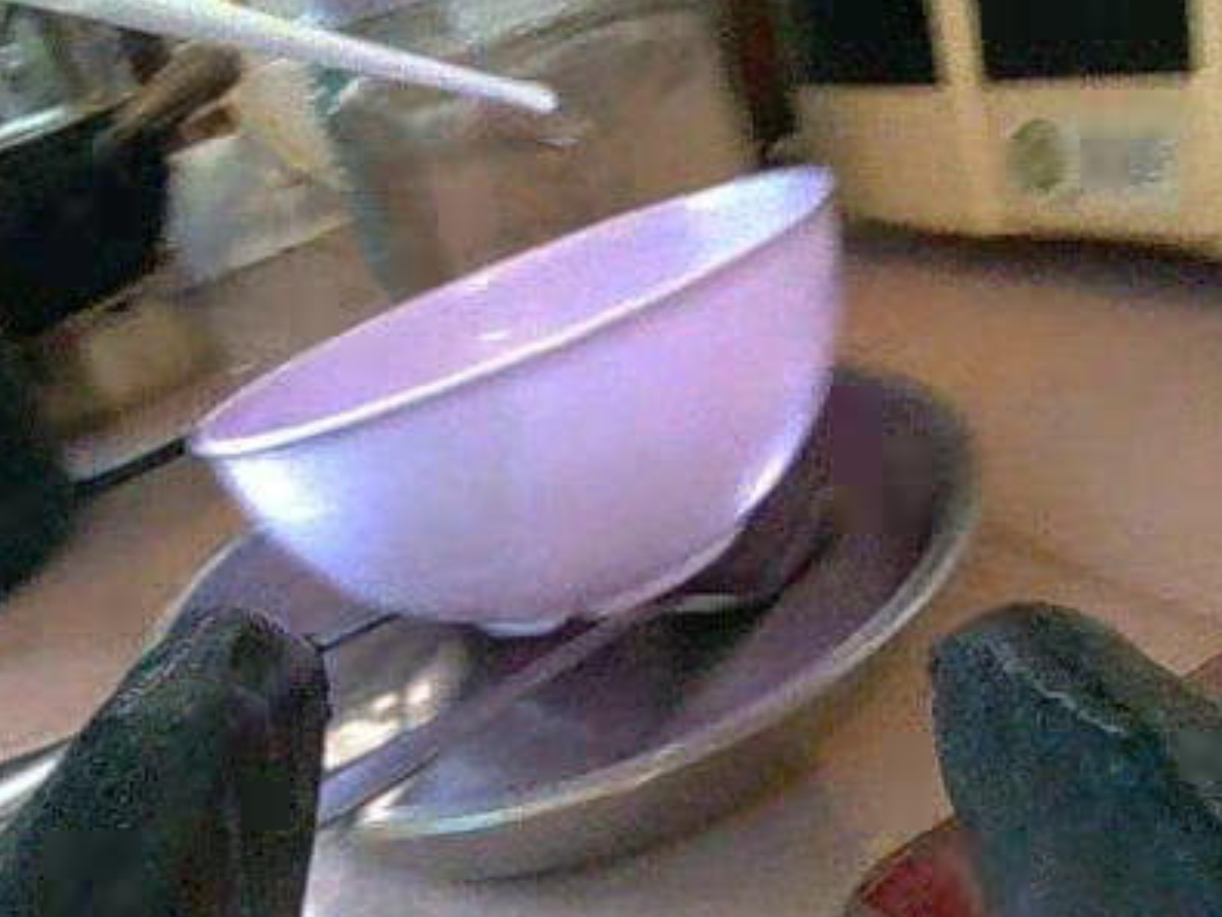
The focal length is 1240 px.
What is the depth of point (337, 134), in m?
0.437
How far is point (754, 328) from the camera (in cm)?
21.1
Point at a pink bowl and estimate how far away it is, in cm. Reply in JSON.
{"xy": [541, 443], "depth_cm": 20.4}
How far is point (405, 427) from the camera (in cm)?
20.1
